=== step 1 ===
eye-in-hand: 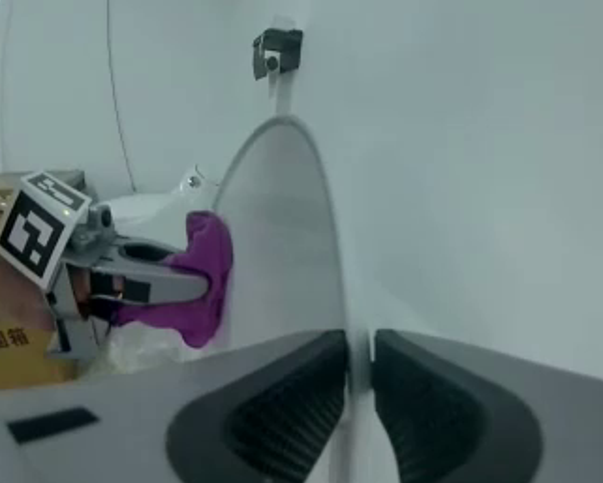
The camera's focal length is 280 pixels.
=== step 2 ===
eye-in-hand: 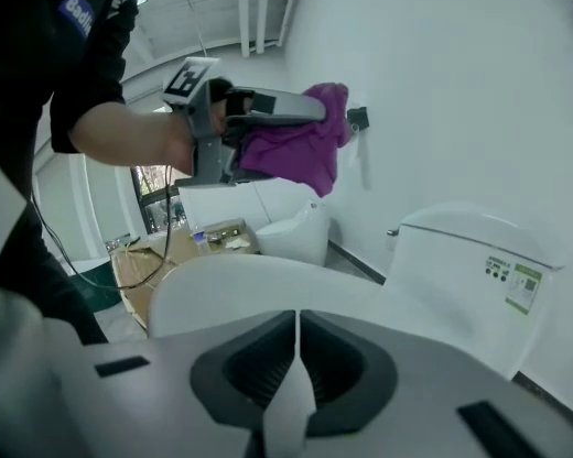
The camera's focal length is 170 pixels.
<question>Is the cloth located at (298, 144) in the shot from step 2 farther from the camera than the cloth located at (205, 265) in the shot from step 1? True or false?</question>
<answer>False</answer>
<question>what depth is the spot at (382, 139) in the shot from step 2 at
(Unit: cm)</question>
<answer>69.6</answer>
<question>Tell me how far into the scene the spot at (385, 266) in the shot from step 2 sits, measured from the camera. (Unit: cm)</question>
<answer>94.3</answer>
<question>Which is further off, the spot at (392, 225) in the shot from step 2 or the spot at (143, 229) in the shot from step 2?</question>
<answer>spot at (143, 229) in the shot from step 2</answer>
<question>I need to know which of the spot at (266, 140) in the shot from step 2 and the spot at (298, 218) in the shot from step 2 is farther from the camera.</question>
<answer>spot at (298, 218) in the shot from step 2</answer>
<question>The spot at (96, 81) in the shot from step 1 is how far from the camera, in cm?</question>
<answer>136.4</answer>
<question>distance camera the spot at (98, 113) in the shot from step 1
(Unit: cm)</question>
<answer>144.0</answer>
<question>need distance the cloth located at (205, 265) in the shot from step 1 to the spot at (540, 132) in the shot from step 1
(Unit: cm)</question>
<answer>37.9</answer>
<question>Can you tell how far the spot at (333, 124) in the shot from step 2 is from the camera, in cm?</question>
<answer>15.9</answer>
